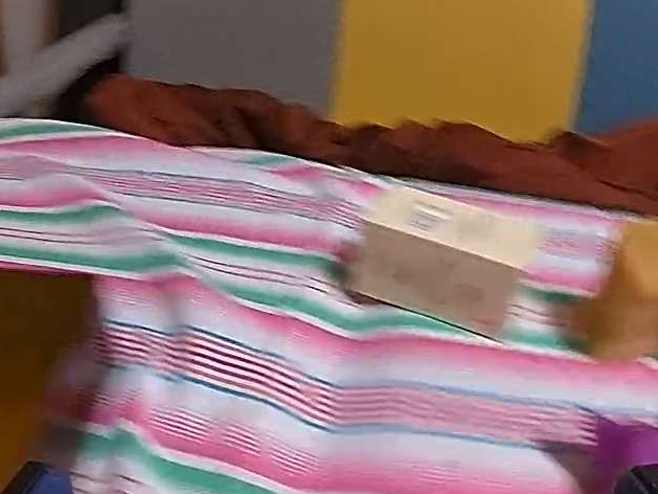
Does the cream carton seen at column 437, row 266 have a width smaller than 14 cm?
Yes.

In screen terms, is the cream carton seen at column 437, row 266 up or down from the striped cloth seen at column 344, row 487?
Up.

